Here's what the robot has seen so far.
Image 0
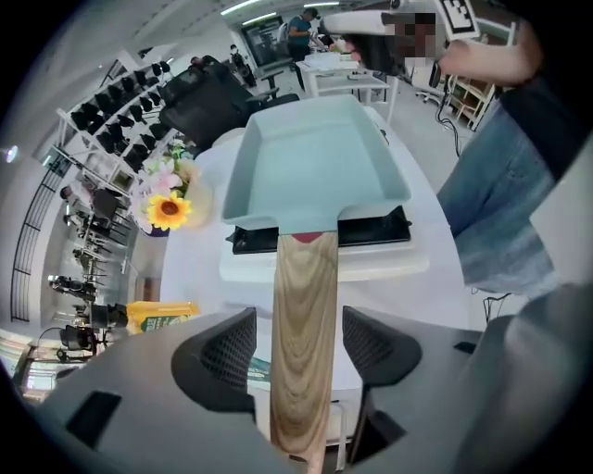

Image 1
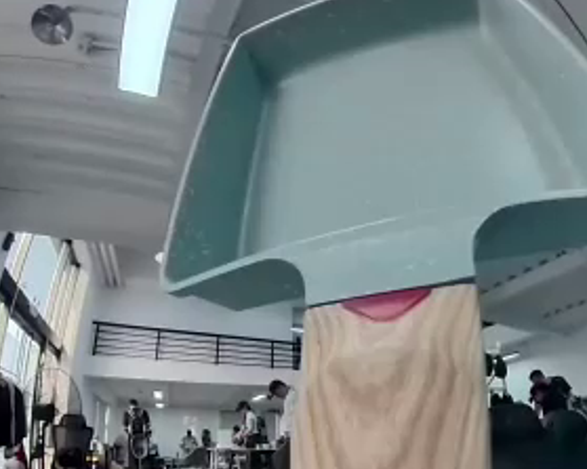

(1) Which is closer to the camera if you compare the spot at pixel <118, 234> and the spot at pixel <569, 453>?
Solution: the spot at pixel <569, 453>
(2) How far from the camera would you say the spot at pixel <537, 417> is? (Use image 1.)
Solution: 93.9 centimetres
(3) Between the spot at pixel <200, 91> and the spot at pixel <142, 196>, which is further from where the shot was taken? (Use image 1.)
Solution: the spot at pixel <142, 196>
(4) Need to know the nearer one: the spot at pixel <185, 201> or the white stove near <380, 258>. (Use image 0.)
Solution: the white stove near <380, 258>
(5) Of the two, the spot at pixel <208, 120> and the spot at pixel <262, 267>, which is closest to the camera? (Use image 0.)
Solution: the spot at pixel <262, 267>
